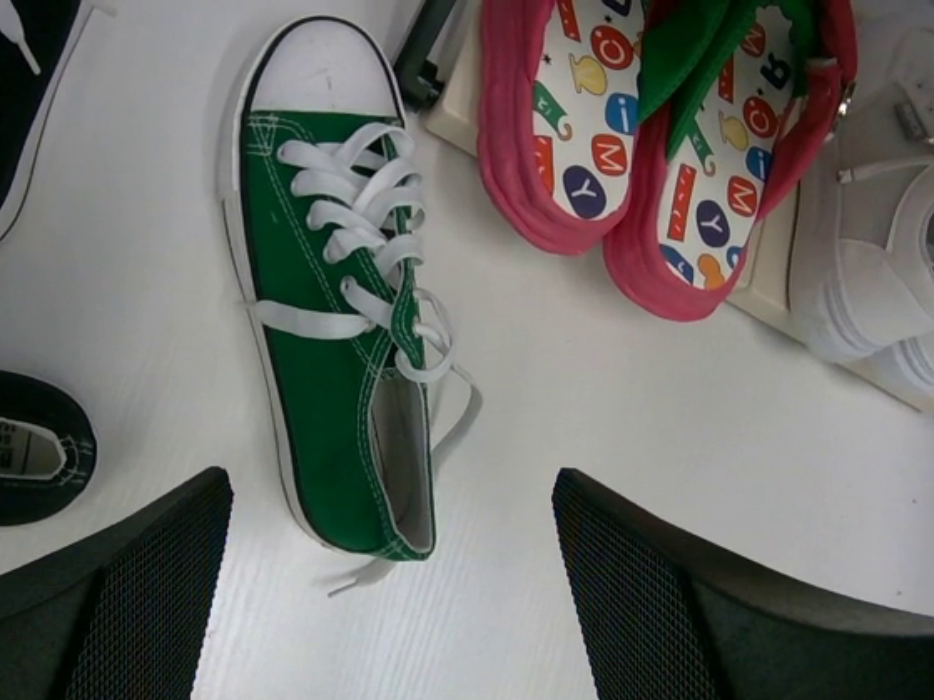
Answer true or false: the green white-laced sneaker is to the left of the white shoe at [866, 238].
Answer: True.
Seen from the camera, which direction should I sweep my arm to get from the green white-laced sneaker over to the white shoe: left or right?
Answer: Right.
